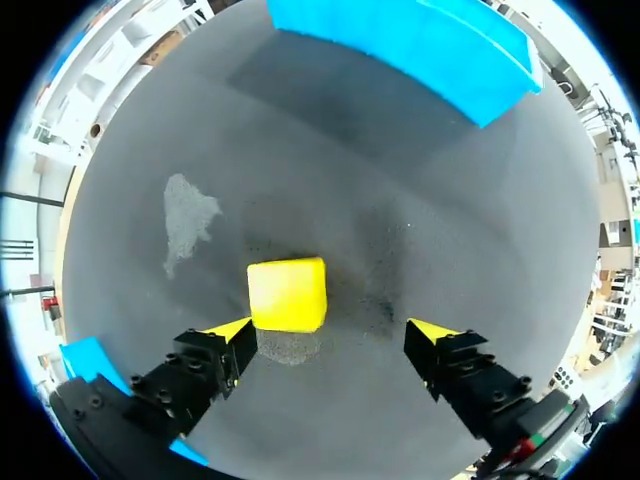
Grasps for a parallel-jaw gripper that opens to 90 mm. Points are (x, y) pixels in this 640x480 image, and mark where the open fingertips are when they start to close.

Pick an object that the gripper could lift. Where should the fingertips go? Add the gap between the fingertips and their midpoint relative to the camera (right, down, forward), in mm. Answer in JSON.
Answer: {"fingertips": [[245, 289], [343, 286]], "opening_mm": 54, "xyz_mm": [-20, 24, 108]}

